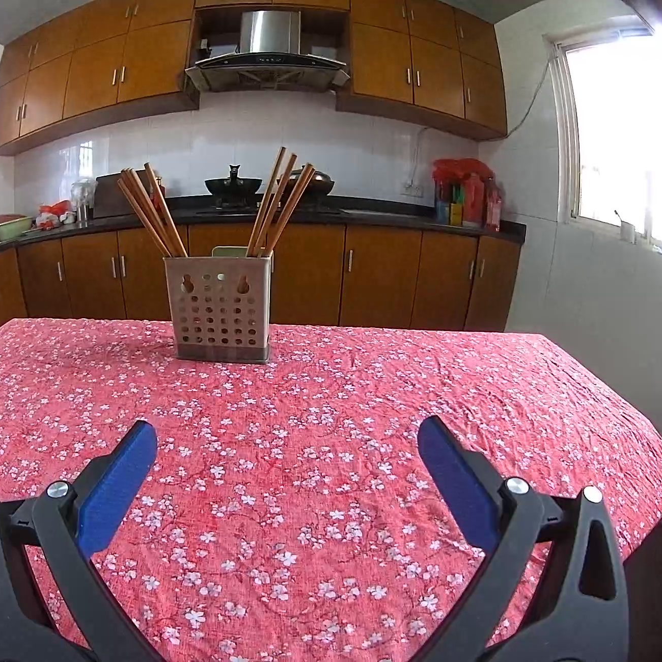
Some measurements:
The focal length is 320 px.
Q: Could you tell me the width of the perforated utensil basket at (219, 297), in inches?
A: 5.2
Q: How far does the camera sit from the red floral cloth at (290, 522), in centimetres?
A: 20.6
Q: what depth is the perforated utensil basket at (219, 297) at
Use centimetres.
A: 38.9
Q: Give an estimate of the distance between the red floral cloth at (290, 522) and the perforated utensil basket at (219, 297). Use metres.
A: 0.276
